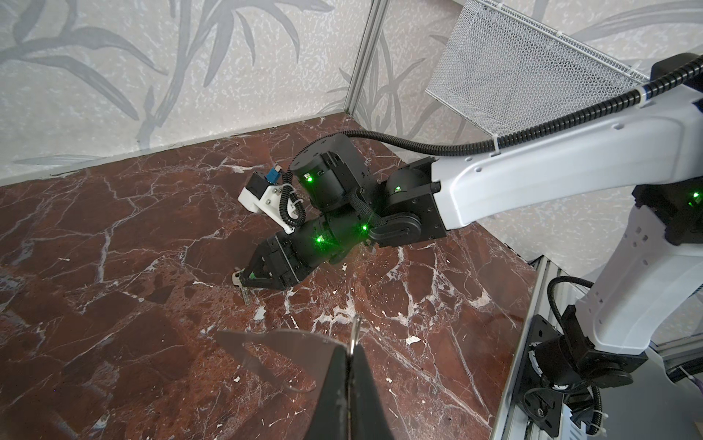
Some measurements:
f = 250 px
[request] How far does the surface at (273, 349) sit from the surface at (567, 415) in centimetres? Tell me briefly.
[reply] approx 48.4 cm
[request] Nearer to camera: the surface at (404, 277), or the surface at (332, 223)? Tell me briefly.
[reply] Looks like the surface at (332, 223).
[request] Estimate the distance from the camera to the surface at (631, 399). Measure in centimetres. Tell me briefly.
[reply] Approximately 46.1 cm.
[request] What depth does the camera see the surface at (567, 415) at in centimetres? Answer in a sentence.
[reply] I'd estimate 40.3 cm.
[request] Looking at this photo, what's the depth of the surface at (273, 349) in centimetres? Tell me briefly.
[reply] Looks like 33.3 cm.
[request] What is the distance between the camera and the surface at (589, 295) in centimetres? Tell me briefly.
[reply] 33.0 cm from the camera.
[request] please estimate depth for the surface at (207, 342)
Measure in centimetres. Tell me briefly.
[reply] 31.6 cm from the camera.
